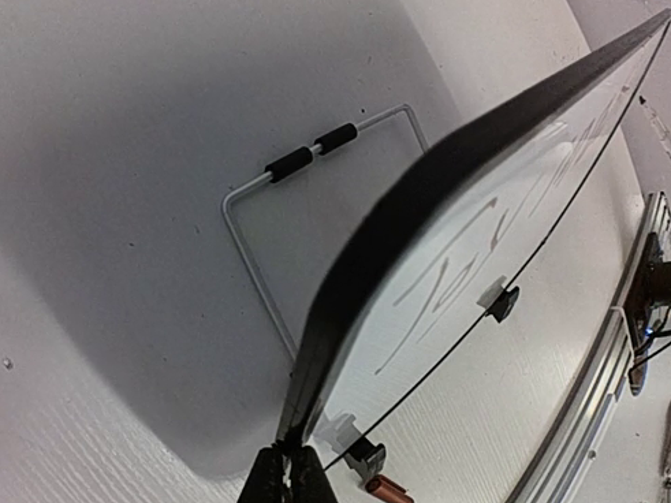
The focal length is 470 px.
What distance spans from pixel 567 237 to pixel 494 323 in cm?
16.7

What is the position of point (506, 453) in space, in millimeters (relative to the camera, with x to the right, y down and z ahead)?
(147, 171, 355)

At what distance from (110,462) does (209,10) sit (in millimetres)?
240

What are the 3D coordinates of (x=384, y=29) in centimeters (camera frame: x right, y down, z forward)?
(3.8, -16.0, 31.1)

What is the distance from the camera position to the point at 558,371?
0.42m

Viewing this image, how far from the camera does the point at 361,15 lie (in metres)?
0.30

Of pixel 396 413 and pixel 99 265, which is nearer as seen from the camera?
pixel 99 265

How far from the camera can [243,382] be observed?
0.22m

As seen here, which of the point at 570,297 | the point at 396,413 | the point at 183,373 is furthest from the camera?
the point at 570,297

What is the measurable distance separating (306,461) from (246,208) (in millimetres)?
166

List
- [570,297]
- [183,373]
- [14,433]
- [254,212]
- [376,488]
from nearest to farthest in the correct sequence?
[14,433] < [183,373] < [254,212] < [376,488] < [570,297]

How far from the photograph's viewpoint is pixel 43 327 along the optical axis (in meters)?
0.17

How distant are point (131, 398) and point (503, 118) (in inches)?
7.72

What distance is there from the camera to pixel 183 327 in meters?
0.21

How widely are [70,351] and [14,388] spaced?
31 millimetres

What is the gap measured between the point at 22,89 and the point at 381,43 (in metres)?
0.24

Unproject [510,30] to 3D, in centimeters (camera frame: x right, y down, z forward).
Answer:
(18.9, -22.8, 43.0)

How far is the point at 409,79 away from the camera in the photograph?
0.32 m

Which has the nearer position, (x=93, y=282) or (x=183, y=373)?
(x=93, y=282)

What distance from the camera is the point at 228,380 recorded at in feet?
0.72

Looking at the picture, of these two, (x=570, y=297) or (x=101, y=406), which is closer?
(x=101, y=406)

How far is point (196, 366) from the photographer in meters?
0.21

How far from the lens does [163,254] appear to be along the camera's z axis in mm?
206
